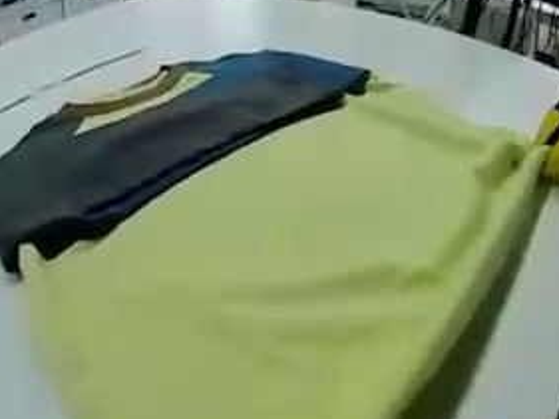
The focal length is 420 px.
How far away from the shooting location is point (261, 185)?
0.789ft

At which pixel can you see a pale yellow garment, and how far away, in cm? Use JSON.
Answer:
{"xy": [277, 249], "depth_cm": 19.7}

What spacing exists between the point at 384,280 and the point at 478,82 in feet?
1.171

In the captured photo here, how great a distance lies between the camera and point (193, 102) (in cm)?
33.9

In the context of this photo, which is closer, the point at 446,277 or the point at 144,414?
the point at 144,414

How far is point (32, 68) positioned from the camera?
54.8 cm

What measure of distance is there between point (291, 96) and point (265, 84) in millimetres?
37

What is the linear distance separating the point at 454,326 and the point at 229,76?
31.5cm

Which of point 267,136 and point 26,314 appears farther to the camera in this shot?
point 267,136

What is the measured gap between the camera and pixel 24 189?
0.253 metres

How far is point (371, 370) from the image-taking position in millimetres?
142

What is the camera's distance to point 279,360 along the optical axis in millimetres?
149

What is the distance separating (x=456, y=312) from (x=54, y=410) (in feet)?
0.557

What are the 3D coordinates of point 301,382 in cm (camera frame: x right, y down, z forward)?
(0.7, 6.2, 14.1)

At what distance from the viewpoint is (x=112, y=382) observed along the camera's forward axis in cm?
14.1

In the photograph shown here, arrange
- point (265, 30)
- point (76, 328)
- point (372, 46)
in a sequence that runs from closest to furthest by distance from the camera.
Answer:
1. point (76, 328)
2. point (372, 46)
3. point (265, 30)

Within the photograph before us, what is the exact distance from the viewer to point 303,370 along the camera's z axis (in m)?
0.145

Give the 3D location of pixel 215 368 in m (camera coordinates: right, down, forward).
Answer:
(-0.025, 0.058, 0.146)
